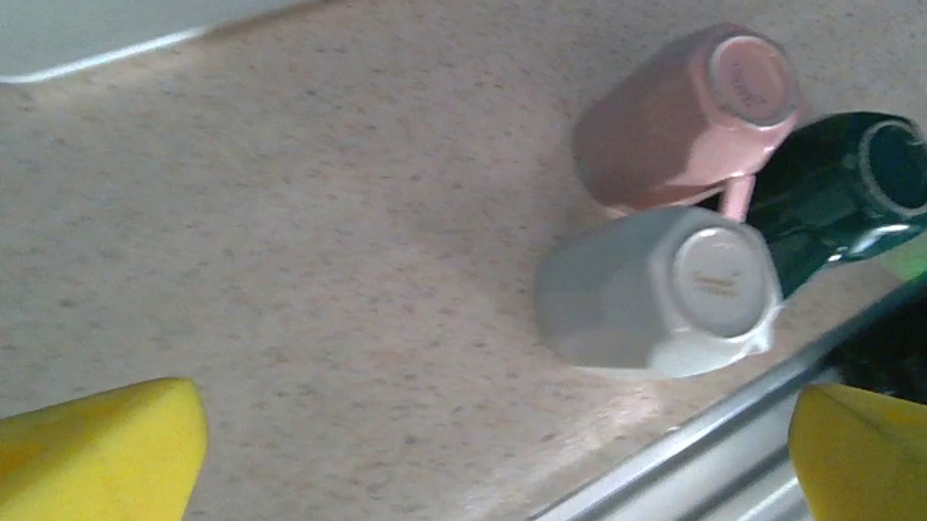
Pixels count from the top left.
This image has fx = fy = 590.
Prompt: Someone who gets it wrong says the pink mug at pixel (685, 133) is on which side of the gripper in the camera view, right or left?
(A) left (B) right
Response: (A)

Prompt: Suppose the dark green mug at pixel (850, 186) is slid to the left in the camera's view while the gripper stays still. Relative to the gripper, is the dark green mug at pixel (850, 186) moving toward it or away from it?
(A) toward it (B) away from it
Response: (A)

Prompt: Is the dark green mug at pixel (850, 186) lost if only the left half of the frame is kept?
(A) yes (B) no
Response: (A)

